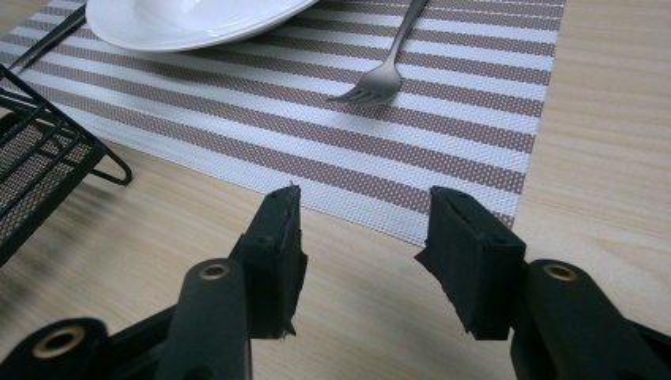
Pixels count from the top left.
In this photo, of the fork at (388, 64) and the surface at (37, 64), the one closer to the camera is the fork at (388, 64).
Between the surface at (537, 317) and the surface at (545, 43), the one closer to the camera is the surface at (537, 317).
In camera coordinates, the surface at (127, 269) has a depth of 162 millimeters.
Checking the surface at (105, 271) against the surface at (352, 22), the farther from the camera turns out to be the surface at (352, 22).
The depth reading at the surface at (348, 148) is 176 millimeters.
